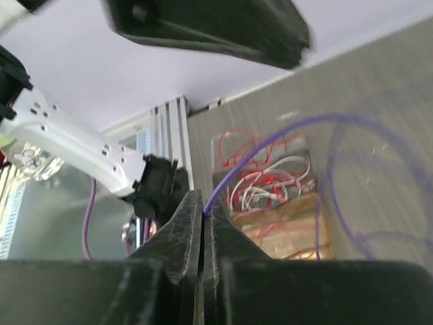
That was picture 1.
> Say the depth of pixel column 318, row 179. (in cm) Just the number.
58.1
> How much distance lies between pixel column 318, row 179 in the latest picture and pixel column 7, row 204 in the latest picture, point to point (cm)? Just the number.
75.6
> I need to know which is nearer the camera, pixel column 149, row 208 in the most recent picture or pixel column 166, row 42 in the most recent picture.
pixel column 166, row 42 in the most recent picture
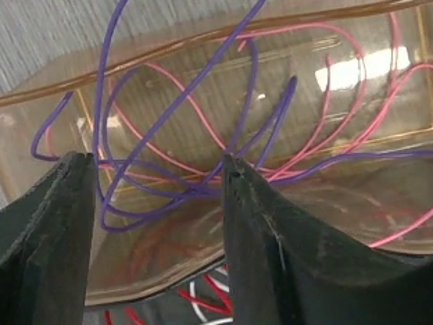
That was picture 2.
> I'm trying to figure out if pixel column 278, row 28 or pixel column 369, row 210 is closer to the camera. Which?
pixel column 278, row 28
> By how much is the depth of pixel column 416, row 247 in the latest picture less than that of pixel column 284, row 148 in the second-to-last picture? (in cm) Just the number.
44.5
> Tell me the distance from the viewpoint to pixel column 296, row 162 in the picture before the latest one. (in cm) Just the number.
55.1
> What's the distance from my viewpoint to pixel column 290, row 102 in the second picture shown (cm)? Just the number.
22.2
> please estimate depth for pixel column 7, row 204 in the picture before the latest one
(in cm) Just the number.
87.5
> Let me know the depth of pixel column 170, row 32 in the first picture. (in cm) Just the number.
13.9
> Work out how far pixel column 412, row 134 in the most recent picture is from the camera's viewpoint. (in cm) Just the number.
22.4
